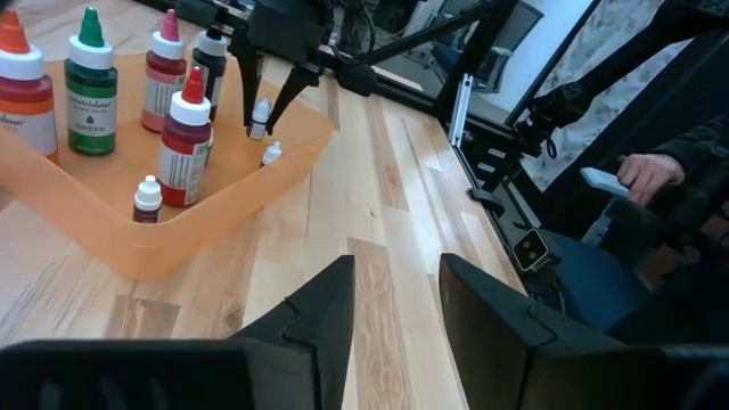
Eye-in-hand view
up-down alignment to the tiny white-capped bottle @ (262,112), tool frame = Up 20 millimeters
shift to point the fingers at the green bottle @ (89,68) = Left 225 millimeters / up 61 millimeters
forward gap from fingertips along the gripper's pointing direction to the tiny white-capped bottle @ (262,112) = 289 millimeters
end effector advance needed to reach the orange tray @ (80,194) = 121 millimeters
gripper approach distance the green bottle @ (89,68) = 204 millimeters
